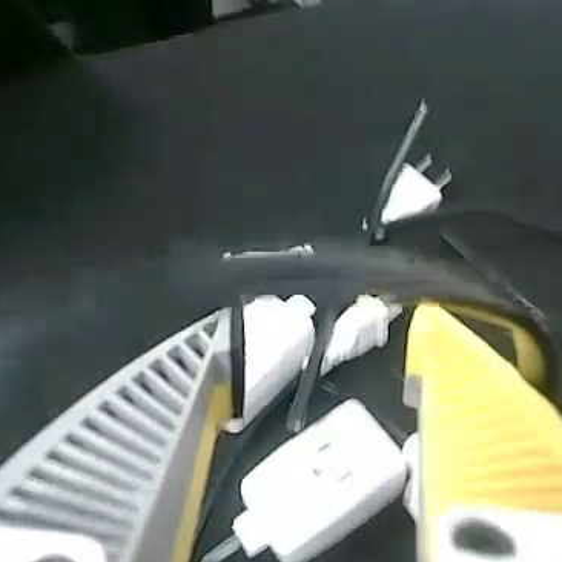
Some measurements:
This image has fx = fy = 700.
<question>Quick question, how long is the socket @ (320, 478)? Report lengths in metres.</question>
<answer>Best guess, 0.058 metres.</answer>
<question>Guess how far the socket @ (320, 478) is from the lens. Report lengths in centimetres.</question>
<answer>That's 22.3 centimetres.</answer>
